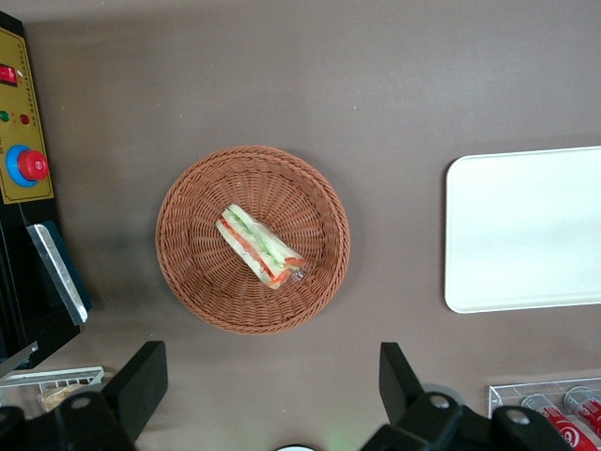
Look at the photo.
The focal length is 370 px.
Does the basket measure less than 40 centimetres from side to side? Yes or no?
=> Yes
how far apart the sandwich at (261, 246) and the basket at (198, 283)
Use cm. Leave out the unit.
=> 15.5
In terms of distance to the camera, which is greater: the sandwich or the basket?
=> basket
